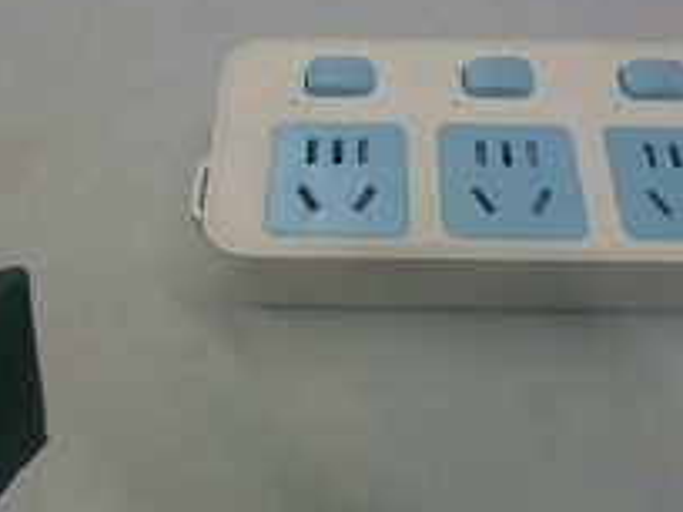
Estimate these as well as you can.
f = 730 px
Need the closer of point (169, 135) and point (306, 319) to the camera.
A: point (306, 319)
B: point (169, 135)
A
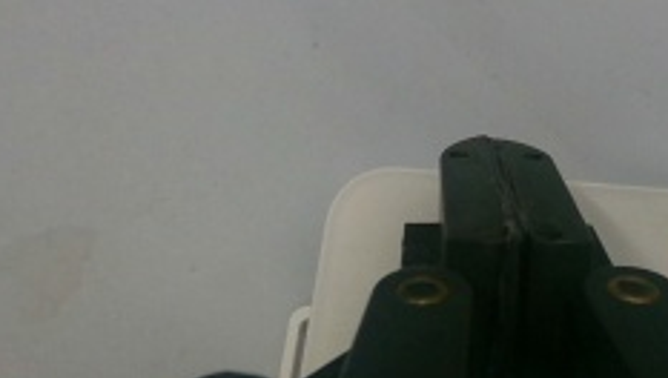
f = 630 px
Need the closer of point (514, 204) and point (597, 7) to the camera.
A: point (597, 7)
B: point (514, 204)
B
